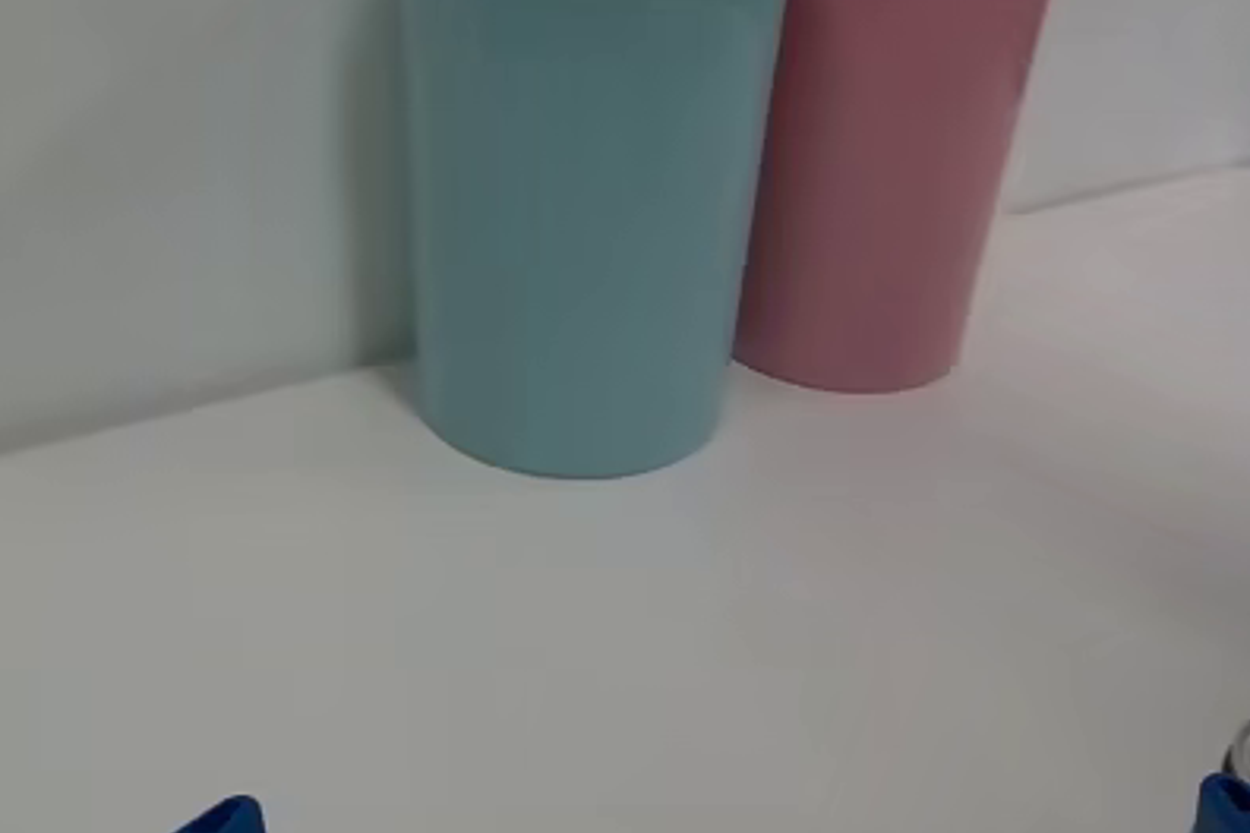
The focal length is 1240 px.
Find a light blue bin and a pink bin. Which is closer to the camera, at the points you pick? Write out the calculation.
Light blue bin: pixel (588, 127), depth: about 47.4 cm
Pink bin: pixel (904, 64), depth: about 56.6 cm
Depths: 47.4 < 56.6
Answer: light blue bin
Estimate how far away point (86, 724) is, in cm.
41.4
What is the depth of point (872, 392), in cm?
66.2
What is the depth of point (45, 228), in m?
0.51
